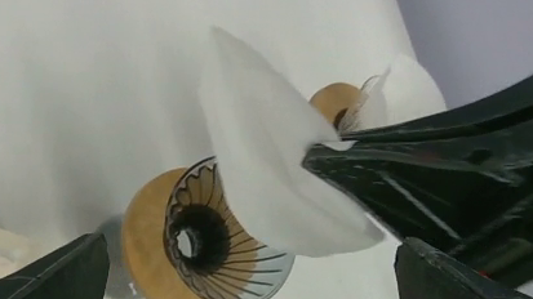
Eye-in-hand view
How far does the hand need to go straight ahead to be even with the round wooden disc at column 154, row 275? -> Approx. 10.9 cm.
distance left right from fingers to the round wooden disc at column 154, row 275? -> Left 7.0 cm.
